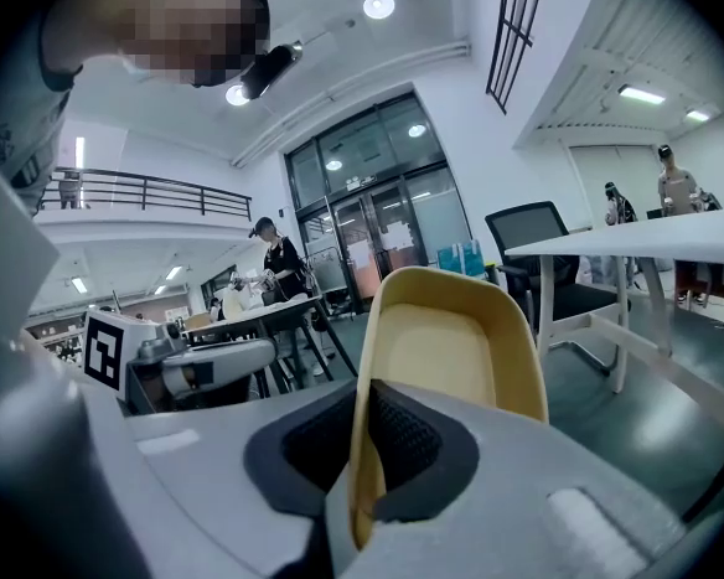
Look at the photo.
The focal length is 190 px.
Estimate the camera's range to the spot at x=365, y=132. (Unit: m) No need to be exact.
3.3 m.

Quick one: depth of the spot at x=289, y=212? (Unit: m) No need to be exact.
3.9 m.

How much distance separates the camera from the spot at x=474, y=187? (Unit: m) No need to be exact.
2.5 m.

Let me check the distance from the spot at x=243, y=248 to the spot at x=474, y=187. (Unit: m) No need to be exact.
5.4 m.

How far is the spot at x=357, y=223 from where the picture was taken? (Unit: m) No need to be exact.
3.6 m.

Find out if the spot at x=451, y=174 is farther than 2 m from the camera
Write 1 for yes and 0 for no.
1

